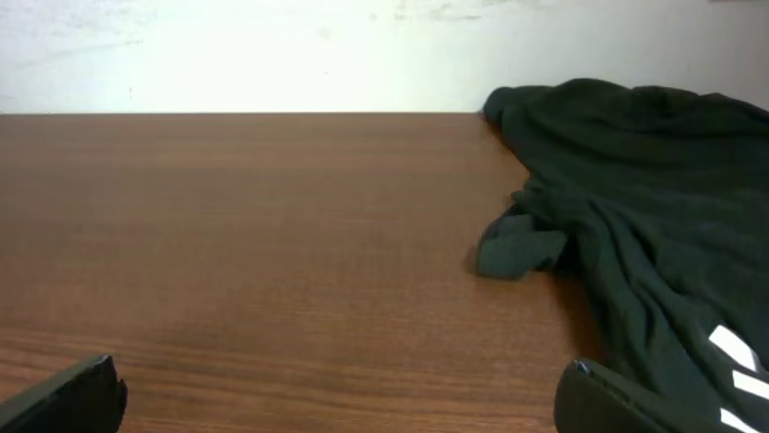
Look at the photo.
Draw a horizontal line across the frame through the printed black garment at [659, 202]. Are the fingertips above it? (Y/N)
N.
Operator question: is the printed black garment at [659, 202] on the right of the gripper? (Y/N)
Y.
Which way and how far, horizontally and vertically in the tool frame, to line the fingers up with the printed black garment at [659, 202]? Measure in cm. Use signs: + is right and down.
26.5, 8.6
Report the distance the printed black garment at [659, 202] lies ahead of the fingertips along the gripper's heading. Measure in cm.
28.5
